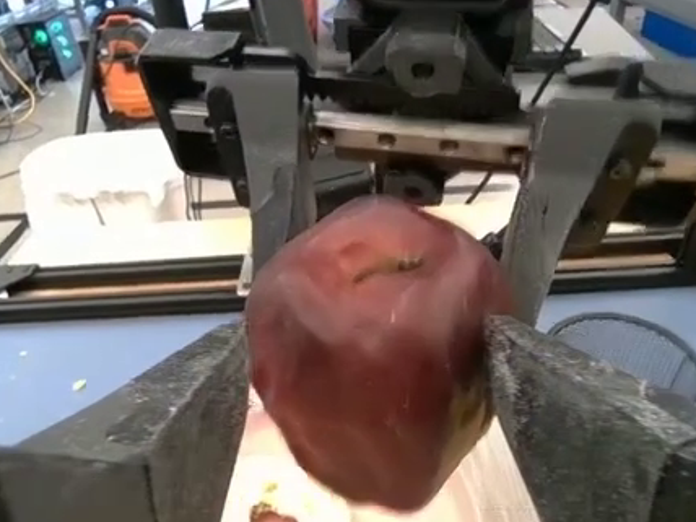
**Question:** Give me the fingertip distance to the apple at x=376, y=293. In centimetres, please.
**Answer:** It measures 1.2 centimetres.

